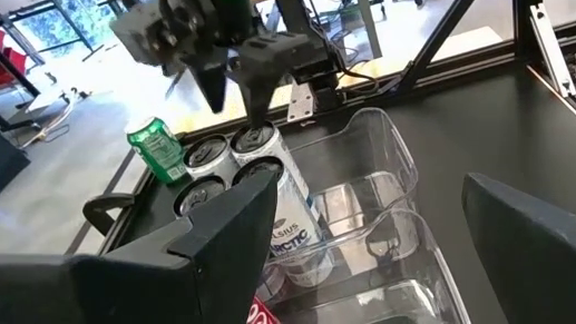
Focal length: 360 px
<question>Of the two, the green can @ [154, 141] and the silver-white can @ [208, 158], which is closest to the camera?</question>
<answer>The nearer one is the silver-white can.</answer>
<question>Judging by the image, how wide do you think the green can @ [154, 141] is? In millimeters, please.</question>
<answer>Maybe 63 mm.</answer>
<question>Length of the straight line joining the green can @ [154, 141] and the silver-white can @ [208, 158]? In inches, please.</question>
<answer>Somewhere around 10.9 in.</answer>
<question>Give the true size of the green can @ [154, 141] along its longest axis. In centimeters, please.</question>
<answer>Looks like 12.0 cm.</answer>
